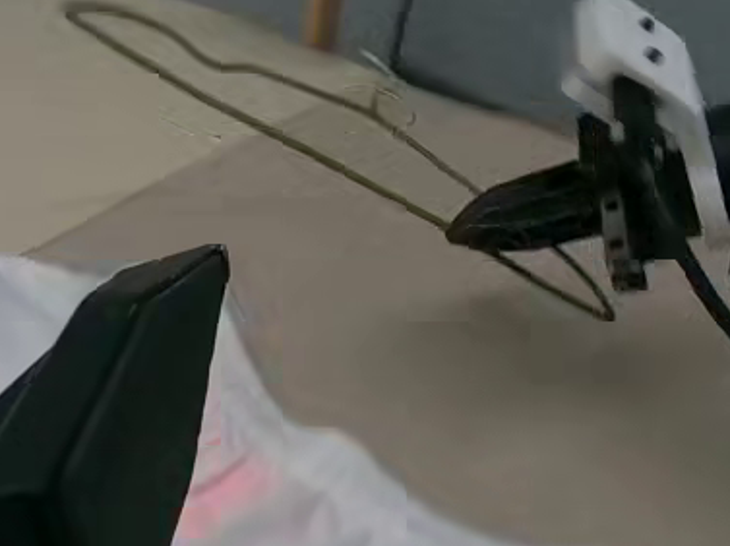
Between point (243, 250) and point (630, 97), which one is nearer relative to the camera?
point (630, 97)

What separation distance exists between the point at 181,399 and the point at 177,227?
34.0cm

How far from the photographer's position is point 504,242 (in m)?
0.342

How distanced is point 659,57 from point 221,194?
0.269 meters

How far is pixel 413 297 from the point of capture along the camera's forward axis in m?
0.403

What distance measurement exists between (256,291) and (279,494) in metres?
0.129

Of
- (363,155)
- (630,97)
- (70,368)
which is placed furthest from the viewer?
(363,155)

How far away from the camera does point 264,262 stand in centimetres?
40.5

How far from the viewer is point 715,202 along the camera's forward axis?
284mm

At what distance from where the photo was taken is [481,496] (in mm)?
301

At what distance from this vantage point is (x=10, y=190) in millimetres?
416

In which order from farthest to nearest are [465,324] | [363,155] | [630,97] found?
[363,155]
[465,324]
[630,97]

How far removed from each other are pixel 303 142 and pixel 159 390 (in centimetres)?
47.9

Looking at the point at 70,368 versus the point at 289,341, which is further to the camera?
the point at 289,341

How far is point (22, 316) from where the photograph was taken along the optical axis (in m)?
0.321

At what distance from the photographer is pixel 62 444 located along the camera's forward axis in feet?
0.211

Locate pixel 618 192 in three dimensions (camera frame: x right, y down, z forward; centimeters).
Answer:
(9.8, -3.1, 29.0)

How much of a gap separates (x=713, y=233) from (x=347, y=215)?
0.230 metres

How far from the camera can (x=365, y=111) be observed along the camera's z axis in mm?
630

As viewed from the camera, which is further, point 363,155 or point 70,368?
point 363,155

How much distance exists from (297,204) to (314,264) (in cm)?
6.7

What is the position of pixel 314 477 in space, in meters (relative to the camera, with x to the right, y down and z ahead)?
(-0.018, 0.075, 0.286)

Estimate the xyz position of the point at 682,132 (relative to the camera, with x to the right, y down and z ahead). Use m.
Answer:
(0.118, -0.052, 0.275)
